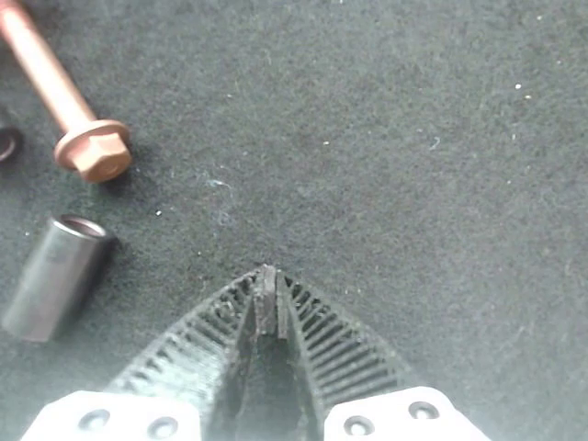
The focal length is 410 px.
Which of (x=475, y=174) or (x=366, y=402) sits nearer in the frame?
(x=366, y=402)

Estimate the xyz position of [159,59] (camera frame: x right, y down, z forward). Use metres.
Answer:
(-0.043, -0.048, 0.123)

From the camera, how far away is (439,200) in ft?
0.376

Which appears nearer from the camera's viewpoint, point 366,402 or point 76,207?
point 366,402

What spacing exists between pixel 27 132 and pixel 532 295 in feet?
0.507

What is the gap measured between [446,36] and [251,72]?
0.056 m

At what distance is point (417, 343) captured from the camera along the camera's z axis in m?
0.116

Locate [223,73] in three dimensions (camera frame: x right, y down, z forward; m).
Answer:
(-0.024, -0.043, 0.122)

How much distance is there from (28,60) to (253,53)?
6.4 centimetres

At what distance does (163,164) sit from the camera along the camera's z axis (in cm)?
12.4

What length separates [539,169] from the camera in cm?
11.2

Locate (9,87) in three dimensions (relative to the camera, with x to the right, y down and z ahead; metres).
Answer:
(-0.091, -0.041, 0.127)

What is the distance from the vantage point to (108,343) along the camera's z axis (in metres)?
0.127

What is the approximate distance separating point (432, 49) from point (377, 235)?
0.055 m

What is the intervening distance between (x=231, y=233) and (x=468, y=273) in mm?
68

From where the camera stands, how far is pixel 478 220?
11.4 cm

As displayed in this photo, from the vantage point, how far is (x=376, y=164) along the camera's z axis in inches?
4.57

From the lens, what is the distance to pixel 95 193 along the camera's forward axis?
0.413ft

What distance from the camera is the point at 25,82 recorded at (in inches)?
4.98

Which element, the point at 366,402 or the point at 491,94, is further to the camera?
the point at 491,94

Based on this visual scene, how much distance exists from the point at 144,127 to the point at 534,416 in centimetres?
13.9
